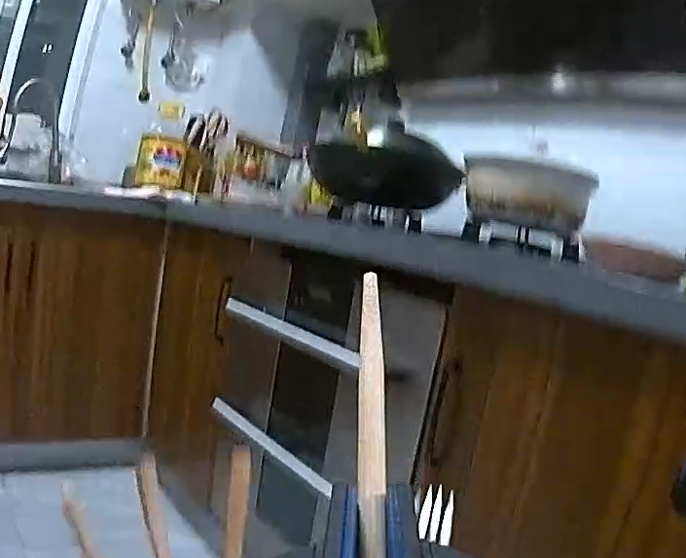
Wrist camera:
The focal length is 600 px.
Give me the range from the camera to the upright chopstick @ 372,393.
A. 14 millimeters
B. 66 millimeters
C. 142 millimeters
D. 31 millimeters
C. 142 millimeters

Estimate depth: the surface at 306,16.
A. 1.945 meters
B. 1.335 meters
A. 1.945 meters

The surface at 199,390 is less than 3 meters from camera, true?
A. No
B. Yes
B. Yes

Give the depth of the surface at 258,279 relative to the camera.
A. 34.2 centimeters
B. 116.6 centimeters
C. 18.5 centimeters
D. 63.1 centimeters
B. 116.6 centimeters

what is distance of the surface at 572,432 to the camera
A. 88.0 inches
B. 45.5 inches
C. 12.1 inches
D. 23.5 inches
D. 23.5 inches

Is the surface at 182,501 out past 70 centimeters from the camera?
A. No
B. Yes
B. Yes

